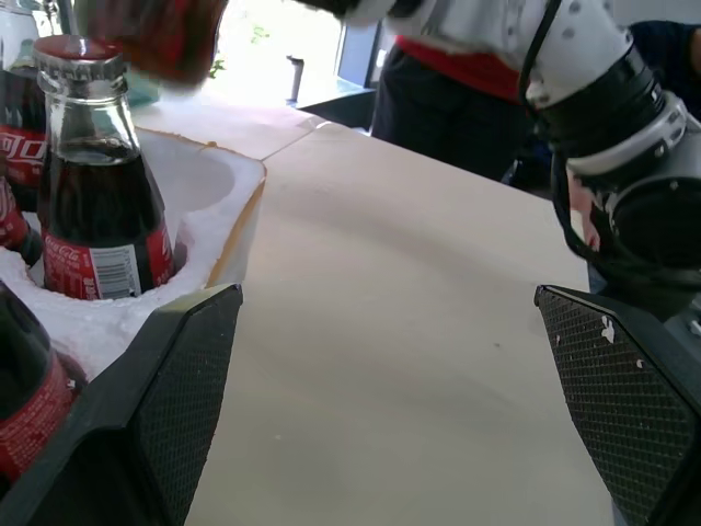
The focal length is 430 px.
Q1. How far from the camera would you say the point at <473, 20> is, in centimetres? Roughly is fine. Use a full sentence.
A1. The depth of the point at <473, 20> is 23 centimeters.

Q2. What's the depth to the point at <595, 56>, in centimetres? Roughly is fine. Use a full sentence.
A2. The camera sees the point at <595, 56> at a depth of 22 centimeters.

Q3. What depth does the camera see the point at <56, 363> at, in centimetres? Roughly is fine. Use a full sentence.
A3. The point at <56, 363> sits 14 centimeters from the camera.

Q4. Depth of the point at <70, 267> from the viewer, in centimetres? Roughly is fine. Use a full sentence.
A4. The camera sees the point at <70, 267> at a depth of 18 centimeters.

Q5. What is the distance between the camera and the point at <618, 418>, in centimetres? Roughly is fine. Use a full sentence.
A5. The depth of the point at <618, 418> is 7 centimeters.

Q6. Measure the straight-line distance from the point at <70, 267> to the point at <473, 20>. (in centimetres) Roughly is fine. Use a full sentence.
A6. Between the point at <70, 267> and the point at <473, 20>, the distance is 23 centimeters.

